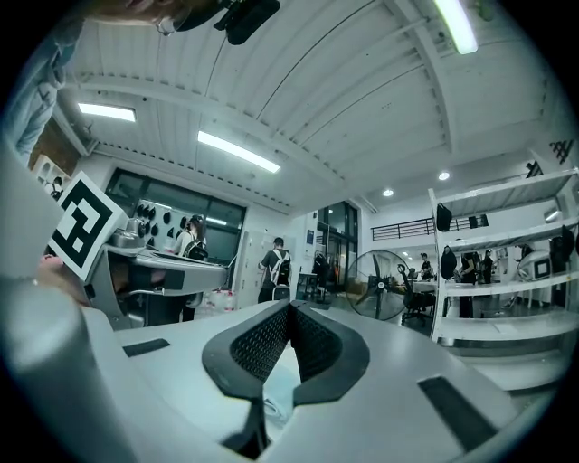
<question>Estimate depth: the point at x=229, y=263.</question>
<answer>313 cm</answer>
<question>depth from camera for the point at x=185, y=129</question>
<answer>148 cm</answer>
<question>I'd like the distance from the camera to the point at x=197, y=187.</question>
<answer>270 cm</answer>
